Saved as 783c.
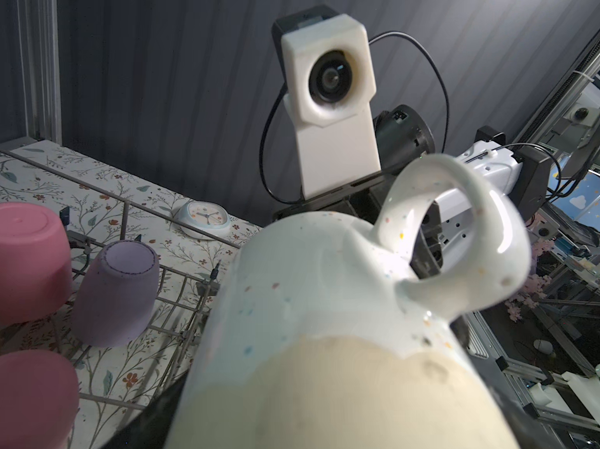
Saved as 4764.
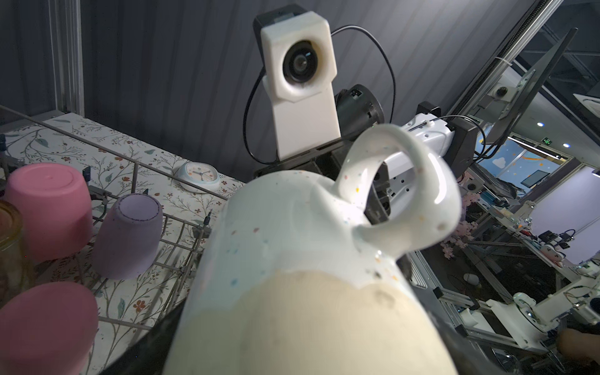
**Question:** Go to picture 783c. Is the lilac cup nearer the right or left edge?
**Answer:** Left

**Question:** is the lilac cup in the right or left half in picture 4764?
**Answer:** Left

